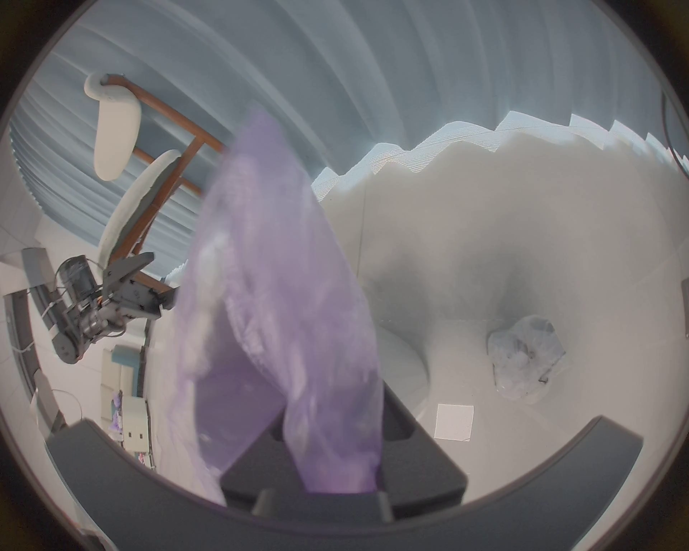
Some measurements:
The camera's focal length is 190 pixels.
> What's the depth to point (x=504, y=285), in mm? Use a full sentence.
The distance from the camera to point (x=504, y=285) is 228 mm.
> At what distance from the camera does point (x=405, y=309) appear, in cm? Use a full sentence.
Seen from the camera, point (x=405, y=309) lies at a depth of 31.3 cm.
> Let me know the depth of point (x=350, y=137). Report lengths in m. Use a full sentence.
Measured from the camera, point (x=350, y=137) is 0.451 m away.
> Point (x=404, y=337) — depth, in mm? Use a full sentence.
Measured from the camera, point (x=404, y=337) is 295 mm away.
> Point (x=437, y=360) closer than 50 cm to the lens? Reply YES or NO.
YES
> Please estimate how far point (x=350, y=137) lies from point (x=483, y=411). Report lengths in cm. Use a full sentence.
Measured point to point, point (x=350, y=137) and point (x=483, y=411) are 65.5 cm apart.
